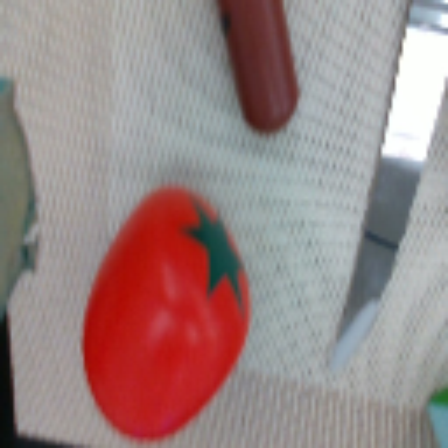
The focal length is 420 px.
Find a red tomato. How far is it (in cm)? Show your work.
Pixel: (169, 313)
Edges: (94, 281), (238, 353)
Size in the image = sqrt((238 - 94)^2 + (353 - 281)^2) = 161 px
Real size ≈ 4.9 cm
Depth = focal length * real size / size in the image = 420 * 4.9 / 161 = 12.8 cm
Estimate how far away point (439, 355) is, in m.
0.185
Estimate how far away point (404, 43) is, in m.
0.146
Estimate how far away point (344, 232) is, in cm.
17.2
